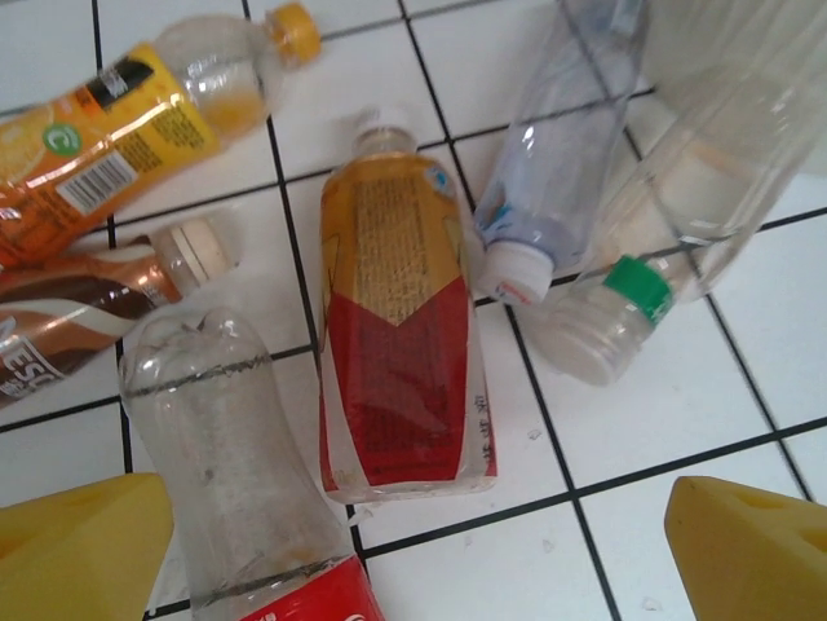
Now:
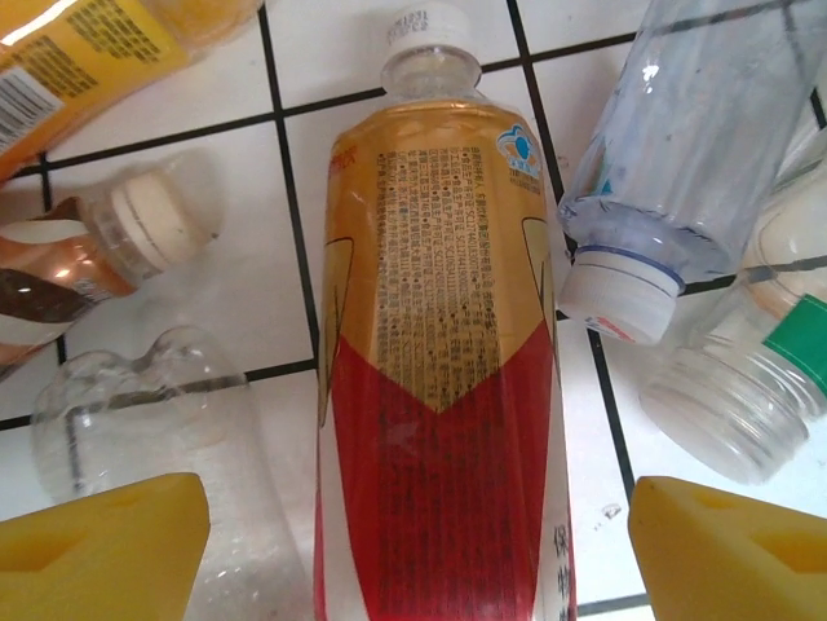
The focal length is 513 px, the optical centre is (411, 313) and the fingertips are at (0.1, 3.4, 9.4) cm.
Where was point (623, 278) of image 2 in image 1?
[516, 255]
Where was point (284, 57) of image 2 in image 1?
[285, 147]
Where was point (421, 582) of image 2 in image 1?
[391, 428]
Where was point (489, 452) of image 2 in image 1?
[429, 346]
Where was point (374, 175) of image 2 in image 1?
[350, 195]
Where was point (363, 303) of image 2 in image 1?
[347, 267]
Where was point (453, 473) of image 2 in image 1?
[407, 360]
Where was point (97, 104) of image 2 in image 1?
[158, 178]
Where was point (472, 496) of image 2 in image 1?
[419, 372]
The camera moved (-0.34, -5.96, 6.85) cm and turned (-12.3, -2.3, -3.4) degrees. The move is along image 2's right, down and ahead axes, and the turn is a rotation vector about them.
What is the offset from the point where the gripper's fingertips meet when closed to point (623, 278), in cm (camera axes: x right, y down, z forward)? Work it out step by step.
Same point in image 1: (516, 255)
Lens distortion: small
With the camera's turn undone = (516, 255) rotated by (12.3, 2.3, 3.4) degrees = (550, 145)
Shift in y = 145 − 278 = -133 px
Pixels from centre = 145 − 313 = -168 px
Depth = (focal length × move down − pixels from centre × move ahead) ÷ shift = (513 × (-5.96) − (-168) × 6.85) ÷ (-133) = (-3057.48 − (-1150.8)) ÷ (-133) = -1906.68 ÷ (-133) = 14.3 cm
Right of the camera = (x − centre x) × depth ÷ focal length = (623 − 411) × 14.3 ÷ 513 = 5.9 cm
Down from the camera = (y − centre y) × depth ÷ focal length = (278 − 313) × 14.3 ÷ 513 = -1.0 cm
From the fingertips = (right, down, depth) − fingertips = (5.9, -1.0, 14.3) − (0.1, 3.4, 9.4) = (5.8, -4.4, 4.9) cm
Between the fingers? no
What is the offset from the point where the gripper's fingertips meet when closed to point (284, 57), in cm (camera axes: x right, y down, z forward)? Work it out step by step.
Same point in image 1: (285, 147)
Lens distortion: small
With the camera's turn undone = (285, 147) rotated by (12.3, 2.3, 3.4) degrees = (309, 9)
Shift in y = 9 − 57 = -48 px
Pixels from centre = 9 − 313 = -304 px
Depth = (focal length × move down − pixels from centre × move ahead) ÷ shift = (513 × (-5.96) − (-304) × 6.85) ÷ (-48) = (-3057.48 − (-2082.4)) ÷ (-48) = -975.08 ÷ (-48) = 20.3 cm
Right of the camera = (x − centre x) × depth ÷ focal length = (284 − 411) × 20.3 ÷ 513 = -5.0 cm
Down from the camera = (y − centre y) × depth ÷ focal length = (57 − 313) × 20.3 ÷ 513 = -10.1 cm
From the fingertips = (right, down, depth) − fingertips = (-5.0, -10.1, 20.3) − (0.1, 3.4, 9.4) = (-5.1, -13.5, 10.9) cm
Between the fingers? no
